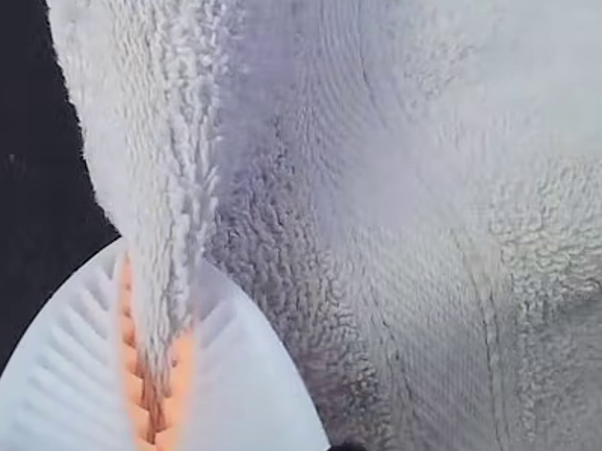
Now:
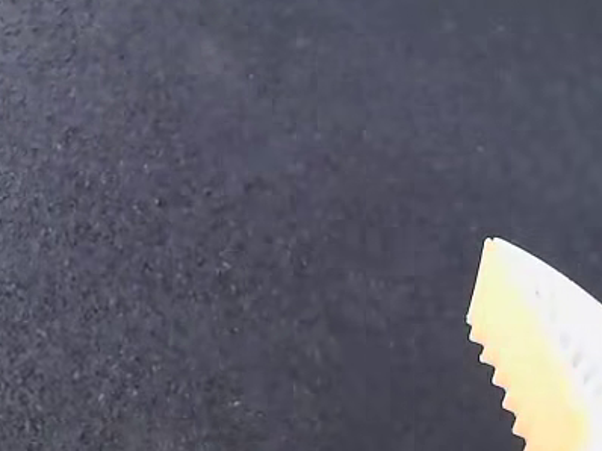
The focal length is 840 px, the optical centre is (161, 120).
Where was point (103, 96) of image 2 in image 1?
out of view
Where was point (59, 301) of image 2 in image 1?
out of view
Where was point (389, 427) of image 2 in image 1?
out of view
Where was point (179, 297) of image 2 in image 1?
out of view
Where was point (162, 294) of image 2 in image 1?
out of view
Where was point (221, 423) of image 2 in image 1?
out of view
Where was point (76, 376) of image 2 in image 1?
out of view
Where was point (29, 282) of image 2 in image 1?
out of view
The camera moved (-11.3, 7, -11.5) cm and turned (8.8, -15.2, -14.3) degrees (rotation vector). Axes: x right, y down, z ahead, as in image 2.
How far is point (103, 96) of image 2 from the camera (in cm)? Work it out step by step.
Same point in image 1: out of view, so can't triangulate
Depth ≈ 28.4 cm
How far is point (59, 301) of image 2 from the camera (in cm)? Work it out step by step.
Same point in image 1: out of view, so can't triangulate
Depth ≈ 24.3 cm
